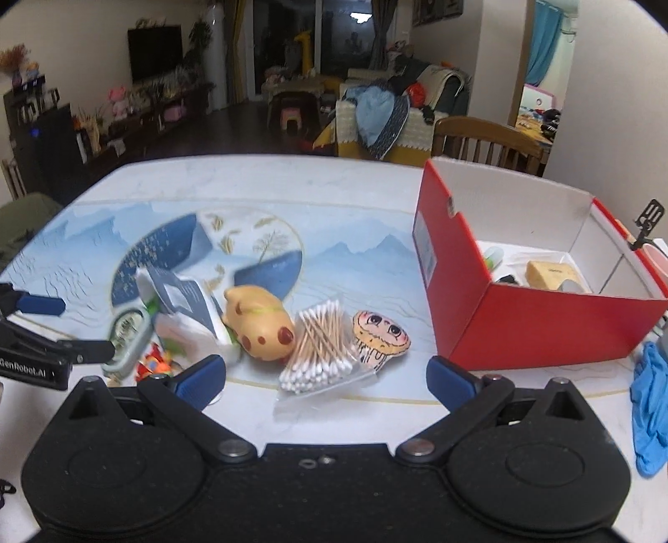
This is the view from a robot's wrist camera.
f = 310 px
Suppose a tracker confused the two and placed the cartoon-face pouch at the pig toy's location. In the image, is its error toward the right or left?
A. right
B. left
B. left
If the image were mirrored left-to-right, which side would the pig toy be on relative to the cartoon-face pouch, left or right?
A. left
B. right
B. right
